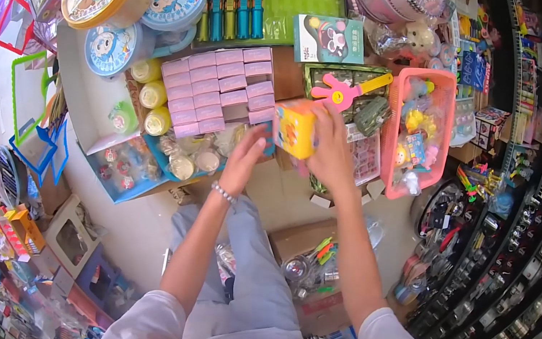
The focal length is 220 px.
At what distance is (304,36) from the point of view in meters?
0.450

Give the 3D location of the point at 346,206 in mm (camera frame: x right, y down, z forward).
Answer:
(140, 71, 393)

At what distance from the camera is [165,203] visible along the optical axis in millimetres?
1053

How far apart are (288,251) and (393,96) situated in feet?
3.231

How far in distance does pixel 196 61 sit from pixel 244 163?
0.273 metres

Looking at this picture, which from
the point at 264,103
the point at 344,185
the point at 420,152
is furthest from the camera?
the point at 420,152

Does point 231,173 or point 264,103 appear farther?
point 264,103

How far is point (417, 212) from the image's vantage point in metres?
1.559

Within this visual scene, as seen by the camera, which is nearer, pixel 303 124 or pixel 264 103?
pixel 303 124

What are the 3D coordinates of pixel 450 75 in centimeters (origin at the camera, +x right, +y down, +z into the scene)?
(60.2, -30.4, 51.3)

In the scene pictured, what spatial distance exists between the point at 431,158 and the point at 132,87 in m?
0.953

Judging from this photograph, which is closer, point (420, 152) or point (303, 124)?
point (303, 124)

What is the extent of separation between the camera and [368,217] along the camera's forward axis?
4.563ft

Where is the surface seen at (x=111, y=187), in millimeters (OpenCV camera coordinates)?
(-650, 85, 733)

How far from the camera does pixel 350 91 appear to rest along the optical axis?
536 mm

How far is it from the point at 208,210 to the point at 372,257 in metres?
0.332

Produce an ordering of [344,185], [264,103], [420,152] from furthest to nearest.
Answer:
[420,152]
[264,103]
[344,185]

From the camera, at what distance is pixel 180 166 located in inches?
30.25

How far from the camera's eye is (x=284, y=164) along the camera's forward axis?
0.898 metres

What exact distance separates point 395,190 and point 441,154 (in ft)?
0.918

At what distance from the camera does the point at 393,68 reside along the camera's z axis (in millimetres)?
596

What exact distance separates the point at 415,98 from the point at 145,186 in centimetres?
106.6

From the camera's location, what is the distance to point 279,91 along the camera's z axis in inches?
24.02
